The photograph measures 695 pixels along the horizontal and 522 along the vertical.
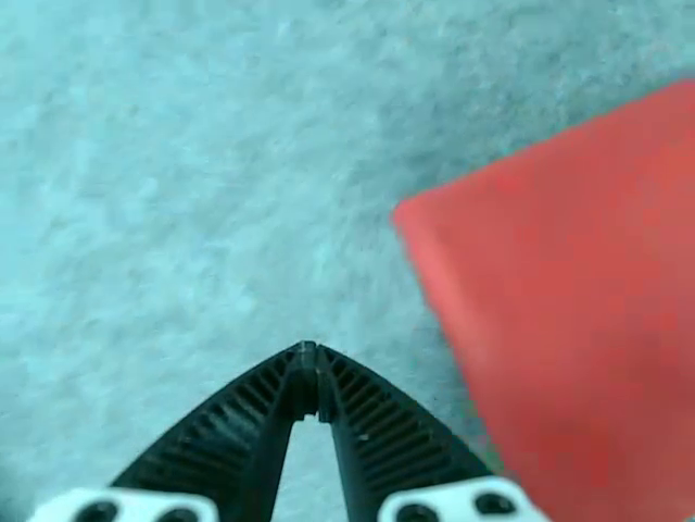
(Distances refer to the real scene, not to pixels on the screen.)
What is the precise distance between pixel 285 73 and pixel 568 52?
0.11 metres

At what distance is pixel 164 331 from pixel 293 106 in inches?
4.12

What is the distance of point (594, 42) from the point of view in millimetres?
184

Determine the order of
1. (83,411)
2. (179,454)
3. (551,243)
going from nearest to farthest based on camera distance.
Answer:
1. (179,454)
2. (551,243)
3. (83,411)

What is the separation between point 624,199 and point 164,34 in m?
0.18

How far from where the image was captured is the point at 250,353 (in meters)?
0.20

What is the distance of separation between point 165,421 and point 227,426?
0.14m

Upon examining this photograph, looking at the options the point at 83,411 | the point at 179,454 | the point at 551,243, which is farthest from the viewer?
the point at 83,411

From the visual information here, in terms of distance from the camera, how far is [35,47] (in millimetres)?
187

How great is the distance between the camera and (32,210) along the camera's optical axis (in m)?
0.20

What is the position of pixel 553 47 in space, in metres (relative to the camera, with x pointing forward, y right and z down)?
(0.184, 0.080, -0.077)

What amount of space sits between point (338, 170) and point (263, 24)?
0.196ft

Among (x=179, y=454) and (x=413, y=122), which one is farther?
(x=413, y=122)

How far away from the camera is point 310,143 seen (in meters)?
0.19

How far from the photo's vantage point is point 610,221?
0.18m

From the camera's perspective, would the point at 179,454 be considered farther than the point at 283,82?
No

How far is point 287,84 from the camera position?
0.19 metres

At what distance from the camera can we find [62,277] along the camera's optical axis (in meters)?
0.20

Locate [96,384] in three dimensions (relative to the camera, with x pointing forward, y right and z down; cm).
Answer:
(20.9, -10.1, 5.4)

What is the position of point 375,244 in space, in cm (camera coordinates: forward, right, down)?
(19.7, 1.6, -0.5)

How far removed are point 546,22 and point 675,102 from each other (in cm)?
5.7

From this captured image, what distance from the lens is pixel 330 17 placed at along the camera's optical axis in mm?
183
